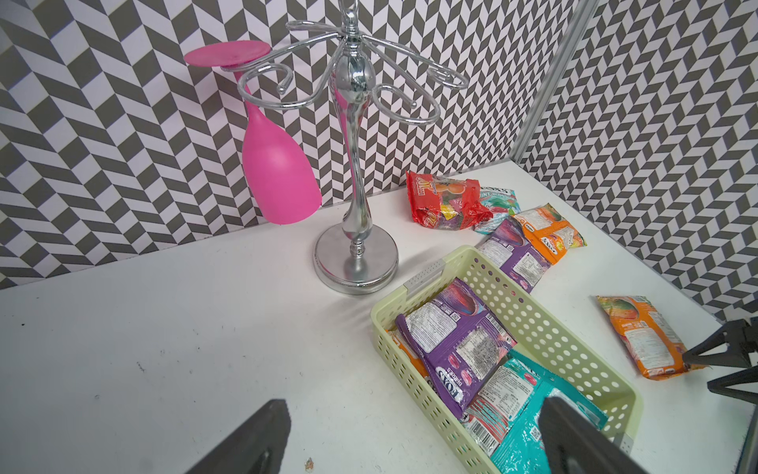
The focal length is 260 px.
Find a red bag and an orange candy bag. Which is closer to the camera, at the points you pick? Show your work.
Red bag: pixel (446, 206), depth ≈ 53.4 cm
Orange candy bag: pixel (653, 344), depth ≈ 45.9 cm
Comparison: 45.9 < 53.4
Closer: orange candy bag
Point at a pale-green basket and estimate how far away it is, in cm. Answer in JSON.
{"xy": [548, 343], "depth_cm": 38.1}
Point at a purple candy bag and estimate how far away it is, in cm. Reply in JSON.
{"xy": [454, 331], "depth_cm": 36.9}
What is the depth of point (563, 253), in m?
0.563
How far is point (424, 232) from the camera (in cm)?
56.7
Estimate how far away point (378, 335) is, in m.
0.345
